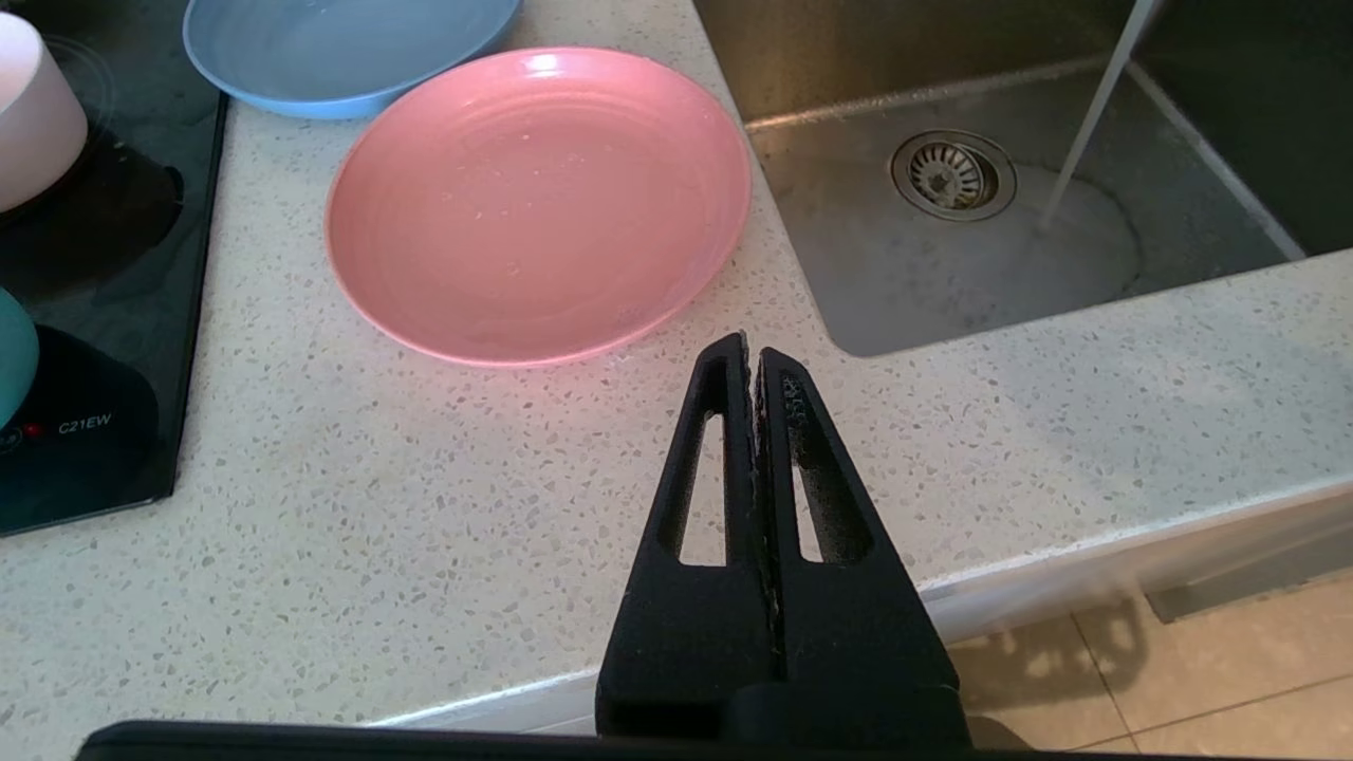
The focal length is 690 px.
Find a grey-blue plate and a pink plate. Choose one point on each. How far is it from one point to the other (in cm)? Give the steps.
Grey-blue plate: at (337, 48), depth ≈ 44.4 cm
Pink plate: at (540, 201), depth ≈ 36.9 cm
Offset across the image ≈ 19.2 cm
Depth offset = 44.4 − 36.9 = 7.5 cm
Straight-line distance = √(offset across the image² + depth offset²) = √(19.2² + 7.5²) = 20.6 cm
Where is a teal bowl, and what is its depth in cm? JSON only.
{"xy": [10, 359], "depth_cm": 29.3}
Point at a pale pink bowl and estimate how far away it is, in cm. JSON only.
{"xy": [32, 112], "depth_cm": 36.1}
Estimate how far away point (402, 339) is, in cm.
30.6
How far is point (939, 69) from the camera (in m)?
0.676
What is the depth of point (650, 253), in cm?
34.2
